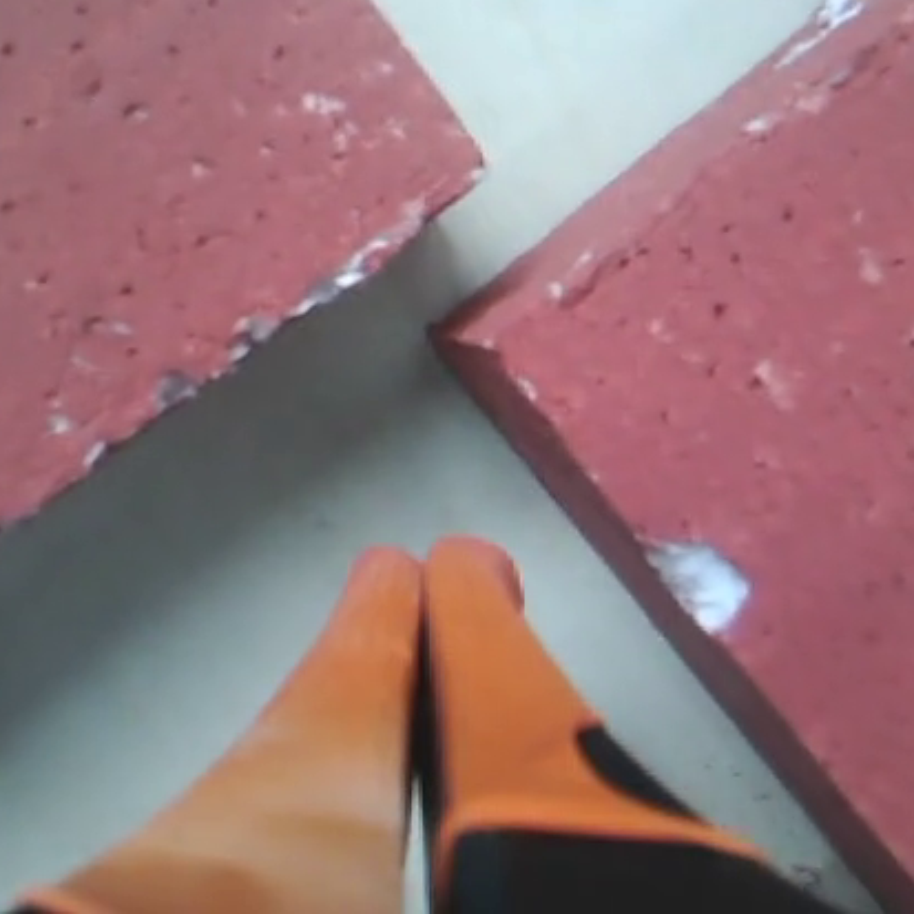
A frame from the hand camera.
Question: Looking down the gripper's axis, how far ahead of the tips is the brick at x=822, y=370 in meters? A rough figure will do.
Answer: 0.02 m

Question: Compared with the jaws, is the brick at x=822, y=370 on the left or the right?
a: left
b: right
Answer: b

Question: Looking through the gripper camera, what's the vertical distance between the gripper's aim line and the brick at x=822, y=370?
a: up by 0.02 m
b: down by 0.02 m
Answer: a

